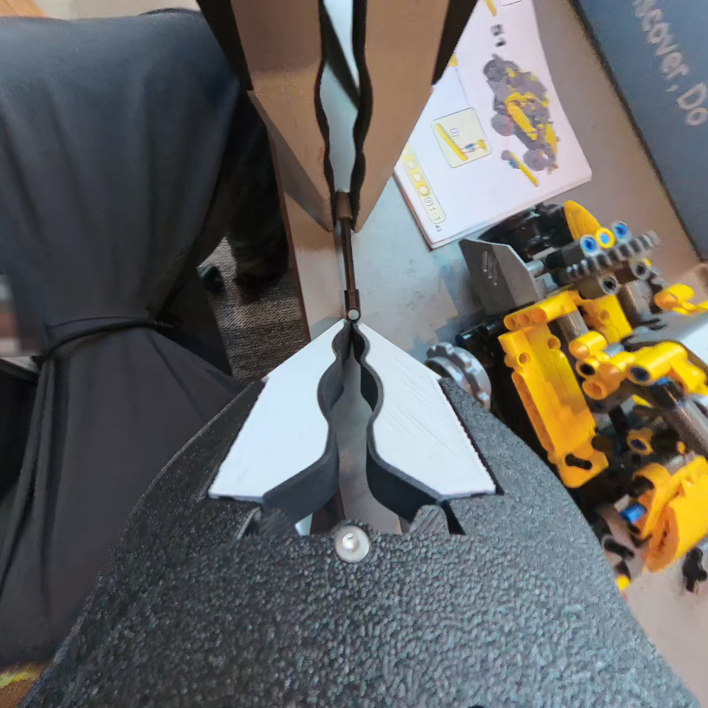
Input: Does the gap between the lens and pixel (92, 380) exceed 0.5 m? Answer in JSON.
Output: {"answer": false}
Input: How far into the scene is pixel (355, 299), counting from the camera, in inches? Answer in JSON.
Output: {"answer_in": 5.8}
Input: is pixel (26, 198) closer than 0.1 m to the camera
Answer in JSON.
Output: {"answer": false}
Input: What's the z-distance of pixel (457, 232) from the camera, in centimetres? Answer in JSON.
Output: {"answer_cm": 16.9}
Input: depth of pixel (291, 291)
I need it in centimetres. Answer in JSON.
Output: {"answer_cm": 82.8}
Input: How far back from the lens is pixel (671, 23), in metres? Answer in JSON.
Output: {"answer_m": 0.166}
